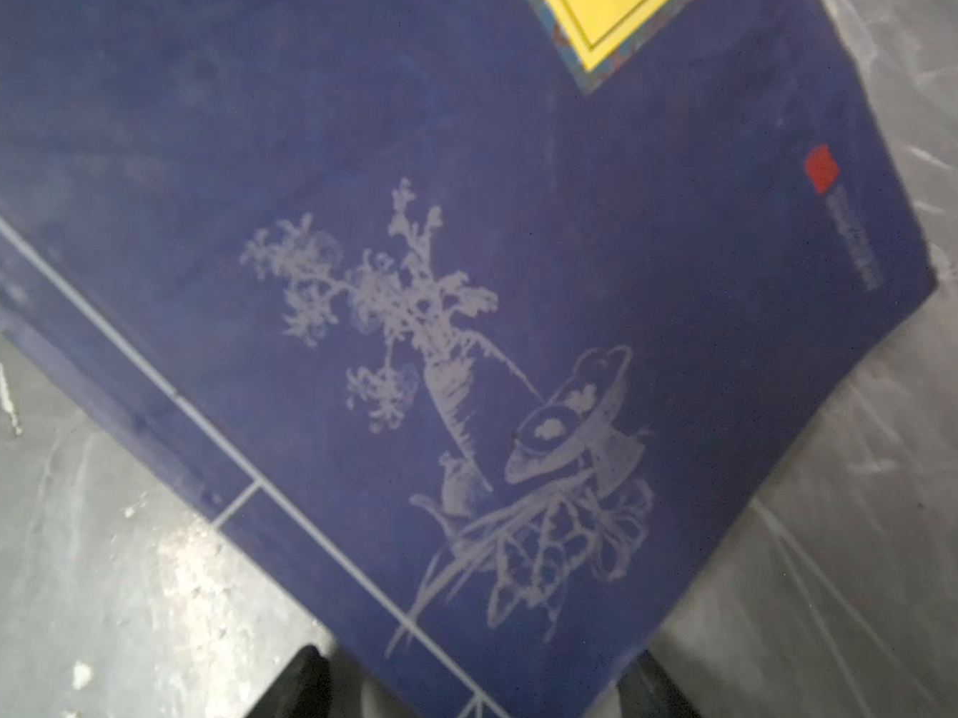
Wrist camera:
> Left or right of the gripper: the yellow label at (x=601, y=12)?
Right.
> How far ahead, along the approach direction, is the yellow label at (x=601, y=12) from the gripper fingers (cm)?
Roughly 5.0 centimetres.
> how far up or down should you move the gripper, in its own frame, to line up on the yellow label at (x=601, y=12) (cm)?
Up: 10.7 centimetres.
